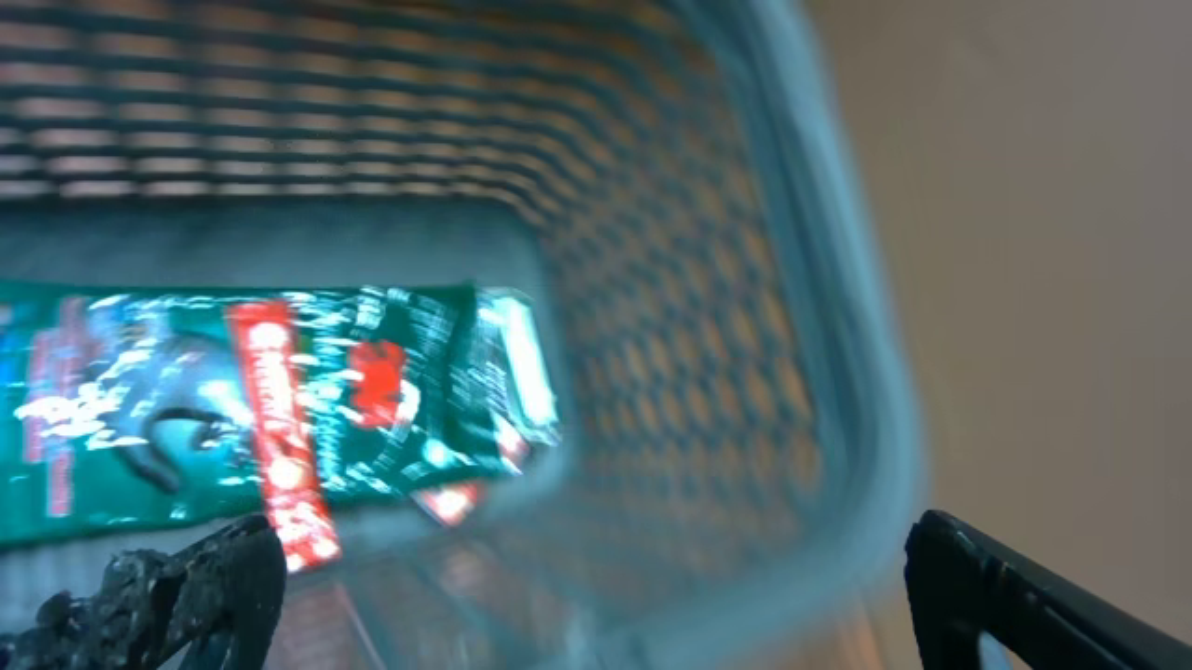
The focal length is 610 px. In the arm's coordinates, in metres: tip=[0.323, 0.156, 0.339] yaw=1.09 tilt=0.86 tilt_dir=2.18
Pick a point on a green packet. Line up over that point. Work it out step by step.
Green packet: pixel (135, 399)
Spot straight below the gripper: (350, 515)
Error right in the picture ~ -0.115 m
Error up in the picture ~ 0.058 m
Picture right, in the arm's axes = (cos(yaw), sin(yaw)) = (cos(1.09), sin(1.09)) = (0.462, 0.887)
Picture up, in the arm's axes = (-sin(yaw), cos(yaw)) = (-0.887, 0.462)
Move = error right * picture right + error up * picture up = -0.115 * (0.462, 0.887) + 0.058 * (-0.887, 0.462) = (-0.105, -0.075) m
New position = tip + move = (0.323, 0.156) + (-0.105, -0.075) = (0.218, 0.081) m
Length of the move = sqrt((-0.105)**2 + (-0.075)**2) = 0.129 m
Lined up before moving (within 0.02 m)? 0.129 >= 0.02, so no
